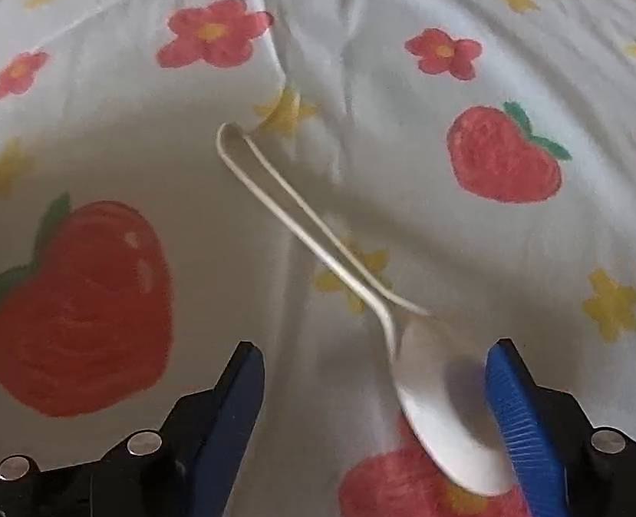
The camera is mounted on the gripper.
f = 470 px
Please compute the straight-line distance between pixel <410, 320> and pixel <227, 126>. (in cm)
My estimate is 10.2 cm.
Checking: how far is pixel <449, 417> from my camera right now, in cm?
Around 11.6 cm.
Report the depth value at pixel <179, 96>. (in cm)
The camera is 18.4 cm from pixel <179, 96>.
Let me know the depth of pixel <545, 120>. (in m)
Maybe 0.180 m.
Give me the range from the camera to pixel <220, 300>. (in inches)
The camera is 5.8 in from pixel <220, 300>.
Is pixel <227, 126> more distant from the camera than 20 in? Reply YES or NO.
NO
